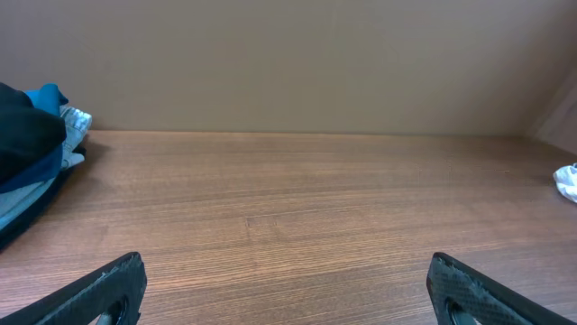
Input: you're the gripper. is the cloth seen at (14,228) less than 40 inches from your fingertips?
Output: yes
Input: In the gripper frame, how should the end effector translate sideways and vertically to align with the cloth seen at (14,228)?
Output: left: 11.7 inches and down: 5.1 inches
